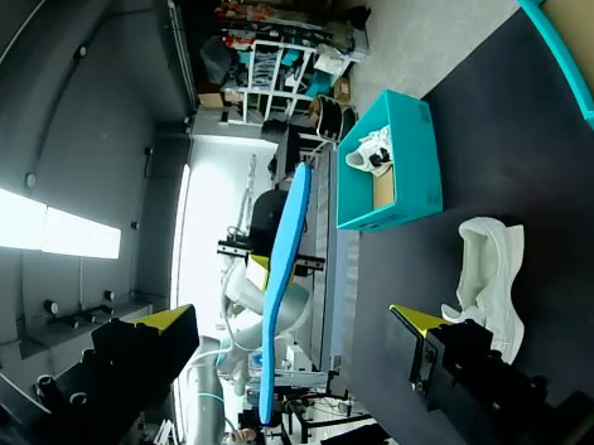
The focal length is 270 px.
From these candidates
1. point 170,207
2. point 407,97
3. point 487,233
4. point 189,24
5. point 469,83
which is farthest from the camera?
point 170,207

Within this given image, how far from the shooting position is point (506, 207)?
366 millimetres

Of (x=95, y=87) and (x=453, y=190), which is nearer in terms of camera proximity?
(x=453, y=190)

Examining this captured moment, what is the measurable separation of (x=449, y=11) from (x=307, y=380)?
326.7 centimetres

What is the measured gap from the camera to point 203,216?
4882mm

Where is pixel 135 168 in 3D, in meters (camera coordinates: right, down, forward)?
(-2.960, -0.973, 4.142)

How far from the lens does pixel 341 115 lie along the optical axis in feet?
5.598

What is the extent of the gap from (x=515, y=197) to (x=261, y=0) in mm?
3752

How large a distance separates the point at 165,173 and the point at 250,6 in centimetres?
354.3

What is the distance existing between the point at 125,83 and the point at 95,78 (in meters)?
0.854

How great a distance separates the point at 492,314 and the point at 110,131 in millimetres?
4322

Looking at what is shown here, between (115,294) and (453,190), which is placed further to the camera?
(115,294)

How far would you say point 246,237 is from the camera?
0.336 m

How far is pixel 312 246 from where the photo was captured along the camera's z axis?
5.737 feet

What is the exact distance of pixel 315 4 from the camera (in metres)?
3.979

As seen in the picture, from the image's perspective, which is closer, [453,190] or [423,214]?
[453,190]

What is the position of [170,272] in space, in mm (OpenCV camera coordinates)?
(-2397, 979, 4592)

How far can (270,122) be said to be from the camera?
4689 millimetres

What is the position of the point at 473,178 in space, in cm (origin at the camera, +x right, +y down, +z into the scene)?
(36.3, -8.7, 45.2)

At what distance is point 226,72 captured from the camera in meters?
3.087

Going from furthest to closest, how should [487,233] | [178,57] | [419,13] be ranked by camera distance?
[178,57]
[419,13]
[487,233]

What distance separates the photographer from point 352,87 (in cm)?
325.9

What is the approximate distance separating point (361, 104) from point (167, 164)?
12.783ft
